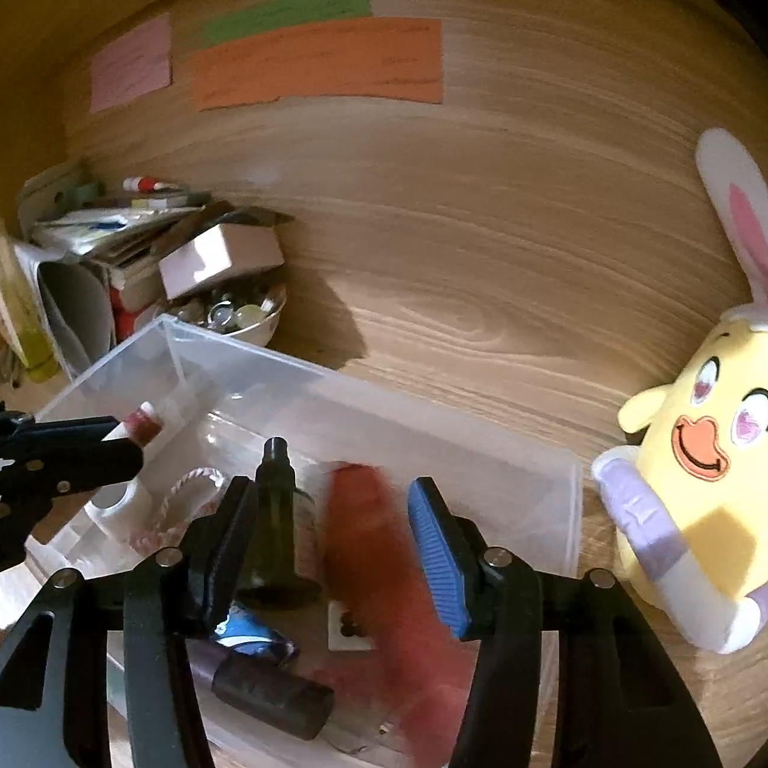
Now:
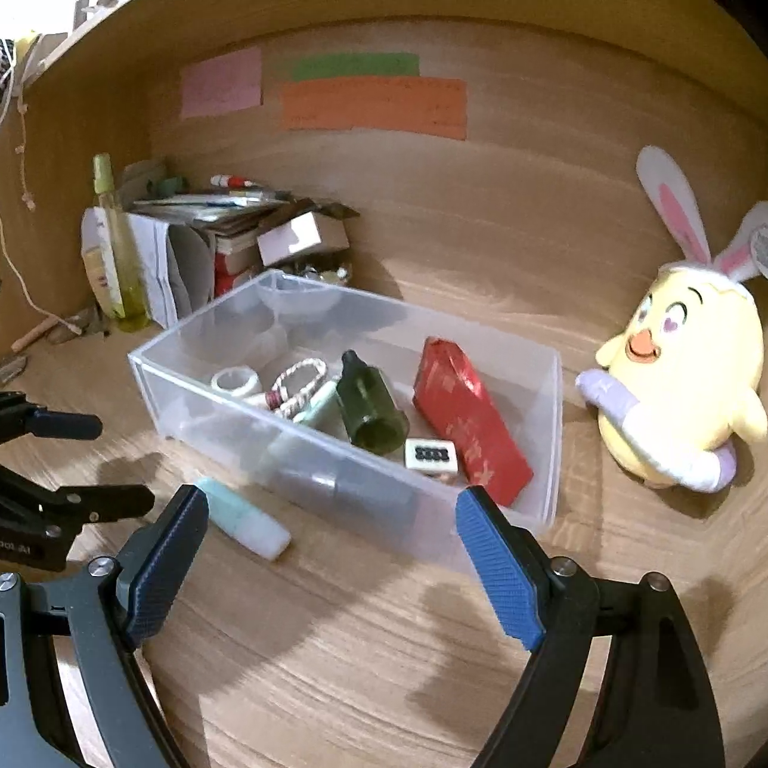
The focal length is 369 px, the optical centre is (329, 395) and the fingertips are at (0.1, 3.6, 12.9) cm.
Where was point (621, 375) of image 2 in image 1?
[662, 486]
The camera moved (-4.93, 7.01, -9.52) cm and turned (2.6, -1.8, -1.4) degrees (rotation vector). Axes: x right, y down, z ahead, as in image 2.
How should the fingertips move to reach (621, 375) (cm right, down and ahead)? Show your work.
Same point in image 1: (662, 486)
Lens distortion: too large to triangulate
Depth by eye ~ 21.4 cm
Right of the camera ~ 22.1 cm
Down from the camera ~ -1.5 cm
From the fingertips = (right, down, depth) - fingertips = (22.1, -1.5, 21.4) - (0.1, 3.6, 12.9) = (22.0, -5.1, 8.5) cm
Between the fingers? no
